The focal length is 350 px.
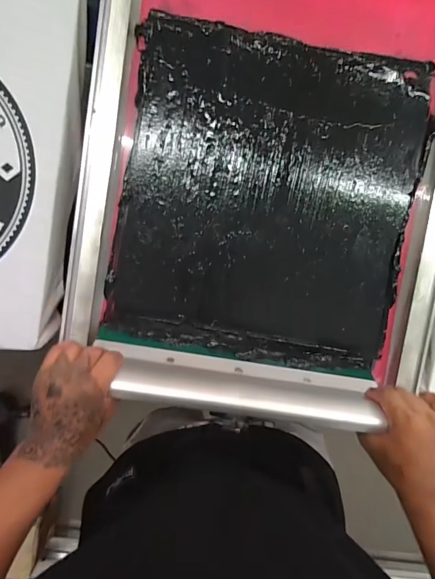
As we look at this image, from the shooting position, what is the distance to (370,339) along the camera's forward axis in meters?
0.545

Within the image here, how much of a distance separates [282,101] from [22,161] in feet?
1.228

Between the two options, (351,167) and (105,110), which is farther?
(351,167)

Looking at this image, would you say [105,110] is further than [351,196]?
No

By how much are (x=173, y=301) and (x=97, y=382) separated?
183 mm

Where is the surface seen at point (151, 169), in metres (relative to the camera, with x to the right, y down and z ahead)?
(-0.093, -0.171, 0.502)

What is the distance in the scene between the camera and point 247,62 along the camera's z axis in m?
0.492

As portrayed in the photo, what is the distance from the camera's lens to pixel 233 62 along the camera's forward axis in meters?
0.491

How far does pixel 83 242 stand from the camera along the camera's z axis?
18.93 inches

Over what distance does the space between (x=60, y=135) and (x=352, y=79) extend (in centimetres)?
42.0

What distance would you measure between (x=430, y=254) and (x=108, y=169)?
0.470 metres

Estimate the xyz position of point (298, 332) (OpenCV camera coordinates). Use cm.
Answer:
(12.4, 6.6, 54.1)

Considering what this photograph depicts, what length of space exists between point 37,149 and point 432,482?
634mm

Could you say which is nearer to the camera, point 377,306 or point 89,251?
point 89,251

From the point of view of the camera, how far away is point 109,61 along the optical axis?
0.461 metres

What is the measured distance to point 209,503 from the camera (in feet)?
1.528

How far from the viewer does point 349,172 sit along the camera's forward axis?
1.701 feet

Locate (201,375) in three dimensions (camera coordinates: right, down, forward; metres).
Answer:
(-0.022, 0.114, 0.466)

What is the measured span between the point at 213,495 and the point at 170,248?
0.345 m

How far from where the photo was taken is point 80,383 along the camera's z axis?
0.366 metres

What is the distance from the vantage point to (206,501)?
46.7cm
